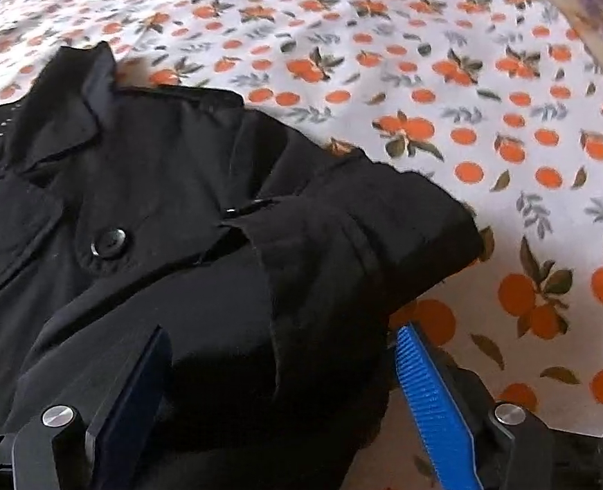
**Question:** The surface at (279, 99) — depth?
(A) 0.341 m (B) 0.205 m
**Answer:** (A) 0.341 m

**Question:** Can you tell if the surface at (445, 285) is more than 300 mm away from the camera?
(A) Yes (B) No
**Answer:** (B) No

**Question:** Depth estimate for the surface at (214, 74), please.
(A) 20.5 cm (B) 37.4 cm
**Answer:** (B) 37.4 cm

